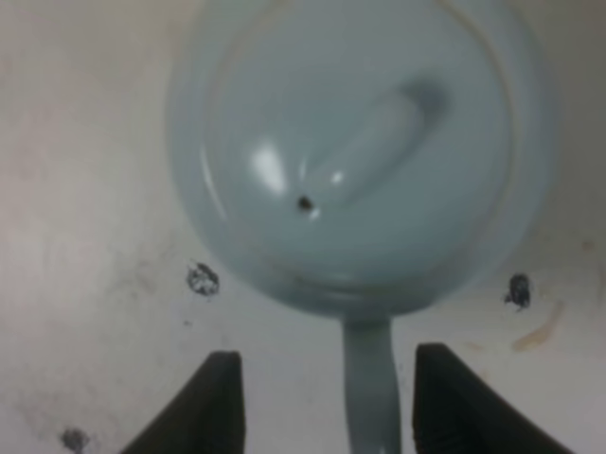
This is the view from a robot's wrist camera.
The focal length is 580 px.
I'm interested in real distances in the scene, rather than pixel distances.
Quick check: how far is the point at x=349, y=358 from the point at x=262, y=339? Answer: 28 millimetres
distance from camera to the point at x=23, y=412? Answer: 197 millimetres
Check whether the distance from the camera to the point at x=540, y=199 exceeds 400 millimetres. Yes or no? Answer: no
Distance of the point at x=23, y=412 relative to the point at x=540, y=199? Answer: 179 millimetres
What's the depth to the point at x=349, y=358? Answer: 181 millimetres
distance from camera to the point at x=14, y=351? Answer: 189 millimetres
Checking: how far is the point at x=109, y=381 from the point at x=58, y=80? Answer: 96 millimetres
